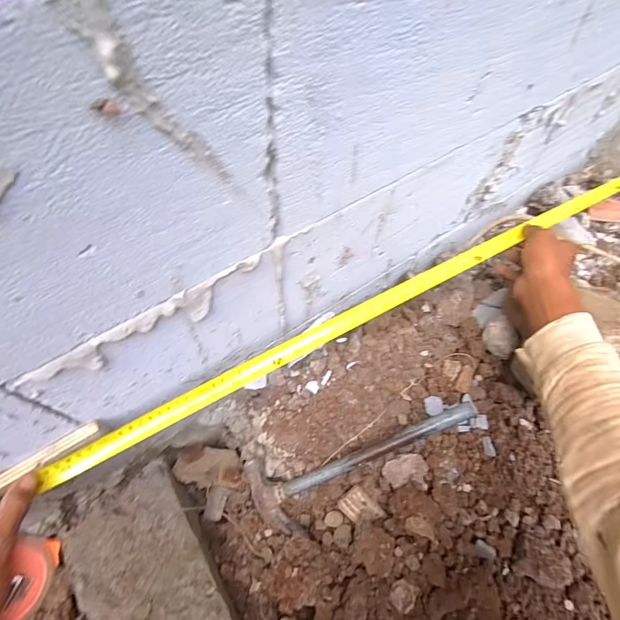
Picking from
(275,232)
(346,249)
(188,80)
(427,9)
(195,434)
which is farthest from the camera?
(195,434)

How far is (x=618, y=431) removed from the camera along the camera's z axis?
30.1 centimetres

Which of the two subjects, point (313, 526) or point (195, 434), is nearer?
point (313, 526)

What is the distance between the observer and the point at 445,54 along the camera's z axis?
274mm

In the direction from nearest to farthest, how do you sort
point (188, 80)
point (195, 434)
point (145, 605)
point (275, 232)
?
point (188, 80) < point (275, 232) < point (145, 605) < point (195, 434)

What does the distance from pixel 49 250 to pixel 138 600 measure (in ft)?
1.619

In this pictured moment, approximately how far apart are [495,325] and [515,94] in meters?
0.324

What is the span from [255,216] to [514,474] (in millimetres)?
491

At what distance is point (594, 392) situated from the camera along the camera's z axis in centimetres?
33.2

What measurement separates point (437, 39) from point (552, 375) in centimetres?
31.8

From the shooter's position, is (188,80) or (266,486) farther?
(266,486)

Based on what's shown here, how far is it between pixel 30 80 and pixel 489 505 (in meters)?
0.609

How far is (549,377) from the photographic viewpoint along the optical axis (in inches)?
14.58

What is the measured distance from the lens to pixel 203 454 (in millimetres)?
594

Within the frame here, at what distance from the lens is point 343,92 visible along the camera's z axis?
242 millimetres

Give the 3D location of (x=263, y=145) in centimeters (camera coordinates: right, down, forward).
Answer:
(-3.0, -10.5, 23.6)

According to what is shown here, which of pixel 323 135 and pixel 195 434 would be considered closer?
pixel 323 135

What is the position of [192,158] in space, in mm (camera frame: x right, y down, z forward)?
(-68, -87, 212)

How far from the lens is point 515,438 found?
52.2 cm

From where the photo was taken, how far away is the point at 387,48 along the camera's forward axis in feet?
0.781

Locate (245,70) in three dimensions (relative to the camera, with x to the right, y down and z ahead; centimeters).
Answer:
(-3.3, -12.4, 19.1)

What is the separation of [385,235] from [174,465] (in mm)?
474

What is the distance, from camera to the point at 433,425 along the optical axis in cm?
44.8
